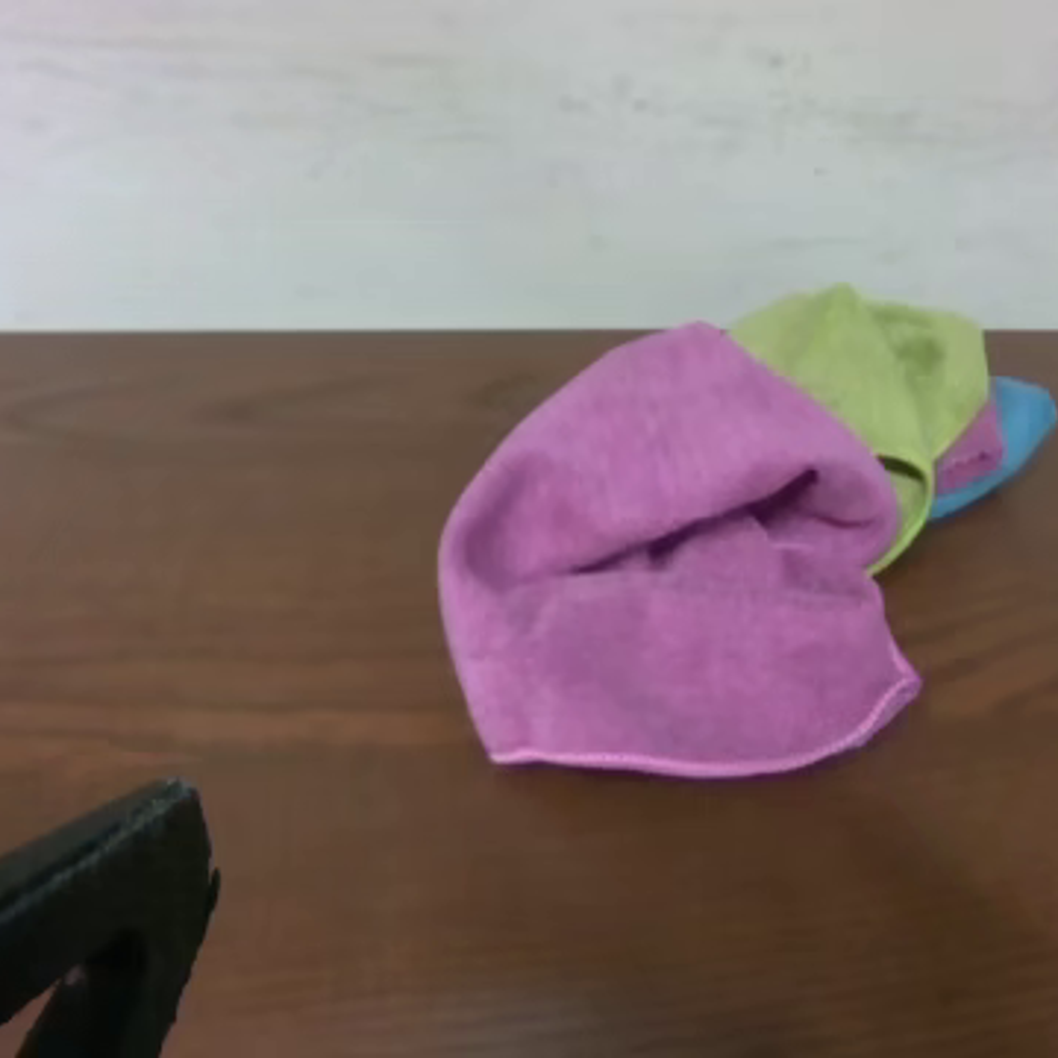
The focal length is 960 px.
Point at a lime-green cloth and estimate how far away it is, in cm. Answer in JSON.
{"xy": [886, 357], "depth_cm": 43.5}
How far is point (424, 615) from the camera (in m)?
0.380
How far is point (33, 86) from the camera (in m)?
0.528
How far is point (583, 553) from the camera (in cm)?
34.8
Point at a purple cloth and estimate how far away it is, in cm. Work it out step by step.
Location: (668, 527)
Opposite edges: (442, 584), (894, 528)
Size in the image = √((894 - 442)² + (584 - 528)²) = 455 px
Real size ≈ 17.6 cm
Depth = focal length × real size / size in the image = 960 × 17.6 / 455 = 37.1 cm
